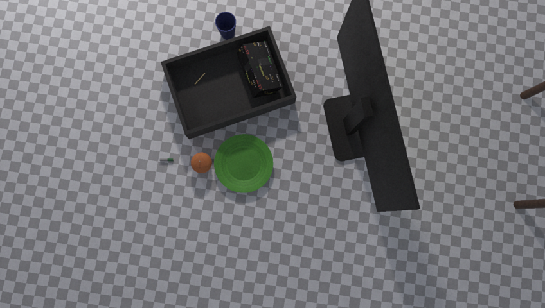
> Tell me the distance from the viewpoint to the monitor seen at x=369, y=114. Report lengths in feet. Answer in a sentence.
The monitor seen at x=369, y=114 appears at a camera distance of 3.9 ft.
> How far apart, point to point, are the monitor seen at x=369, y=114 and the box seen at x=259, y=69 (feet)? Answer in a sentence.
The real-world distance between the monitor seen at x=369, y=114 and the box seen at x=259, y=69 is approximately 1.4 ft.
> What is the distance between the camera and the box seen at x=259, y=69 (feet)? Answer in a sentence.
The camera sees the box seen at x=259, y=69 at a depth of 4.6 ft.
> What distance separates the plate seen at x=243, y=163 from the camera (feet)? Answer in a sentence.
The plate seen at x=243, y=163 appears at a camera distance of 4.8 ft.
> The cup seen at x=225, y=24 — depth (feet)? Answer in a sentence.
The cup seen at x=225, y=24 sits 4.9 ft from the camera.
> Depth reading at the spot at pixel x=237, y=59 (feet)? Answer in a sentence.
The camera sees the spot at pixel x=237, y=59 at a depth of 4.9 ft.
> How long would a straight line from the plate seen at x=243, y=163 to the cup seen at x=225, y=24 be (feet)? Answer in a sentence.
The plate seen at x=243, y=163 and the cup seen at x=225, y=24 are 1.6 ft apart.
